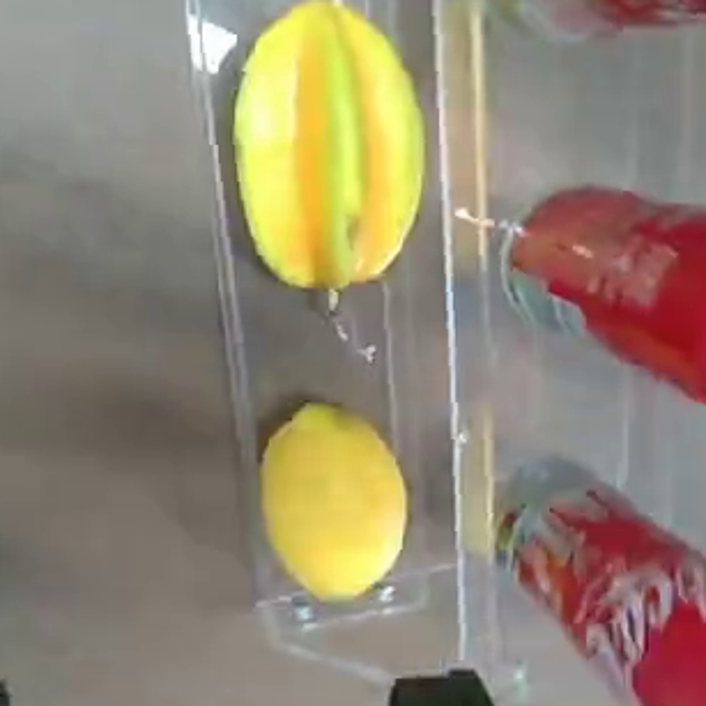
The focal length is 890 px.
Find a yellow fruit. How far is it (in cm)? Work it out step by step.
Pixel: (330, 125)
Edges: (328, 1), (328, 288)
Span in pixels = 288 - 1 = 287 px
Actual span: about 10.1 cm
Distance from the camera = focal length * actual span / span in pixels = 890 * 10.1 / 287 = 31.3 cm
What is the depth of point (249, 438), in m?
0.406
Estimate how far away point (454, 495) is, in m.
0.437
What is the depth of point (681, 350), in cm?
23.0
